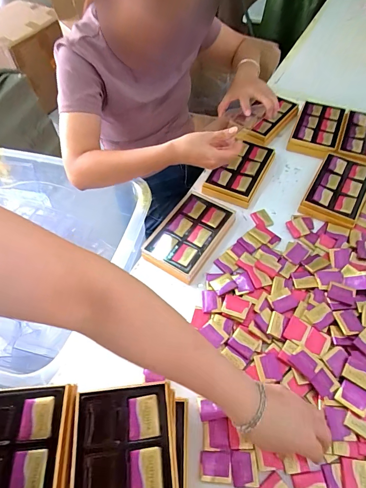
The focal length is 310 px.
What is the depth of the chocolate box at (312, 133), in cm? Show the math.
Edge pixels: (324, 104), (310, 156)
True size ≈ 12.5 cm
Size in pixels = √((324 − 310)² + (156 − 104)²) = 54 px
Depth = focal length × true size / size in pixels = 310 × 12.5 / 54 = 71.8 cm
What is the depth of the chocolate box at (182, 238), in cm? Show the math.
Edge pixels: (212, 200), (162, 270)
True size ≈ 16.2 cm
Size in pixels = √((212 − 162)² + (270 − 200)²) = 86 px
Depth = focal length × true size / size in pixels = 310 × 16.2 / 86 = 58.4 cm
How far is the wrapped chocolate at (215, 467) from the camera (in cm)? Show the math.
Edge pixels: (215, 451), (215, 483)
True size ≈ 4.1 cm
Size in pixels = 483 − 451 = 32 px
Depth = focal length × true size / size in pixels = 310 × 4.1 / 32 = 39.7 cm
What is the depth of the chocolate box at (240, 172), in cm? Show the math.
Edge pixels: (254, 143), (223, 201)
True size ≈ 13.9 cm
Size in pixels = √((254 − 223)² + (201 − 143)²) = 66 px
Depth = focal length × true size / size in pixels = 310 × 13.9 / 66 = 65.3 cm
